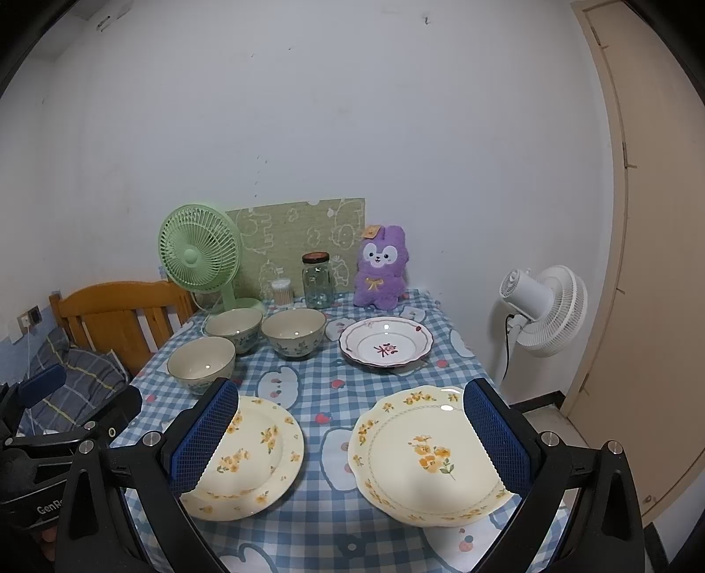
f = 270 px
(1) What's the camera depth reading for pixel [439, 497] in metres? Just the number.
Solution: 0.229
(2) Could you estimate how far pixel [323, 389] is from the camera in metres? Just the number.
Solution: 0.431
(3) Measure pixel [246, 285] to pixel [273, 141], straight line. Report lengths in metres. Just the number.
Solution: 0.435
